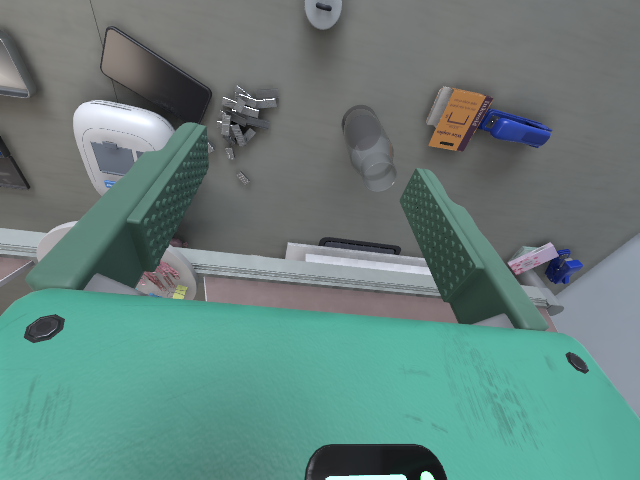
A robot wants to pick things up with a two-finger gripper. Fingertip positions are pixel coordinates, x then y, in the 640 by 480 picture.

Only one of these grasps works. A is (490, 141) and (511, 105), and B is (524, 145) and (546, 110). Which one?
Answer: A

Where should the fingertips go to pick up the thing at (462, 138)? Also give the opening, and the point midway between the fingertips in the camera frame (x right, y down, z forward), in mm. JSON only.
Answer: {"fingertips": [[488, 139], [507, 108]], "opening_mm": 52, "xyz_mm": [309, -201, 473]}

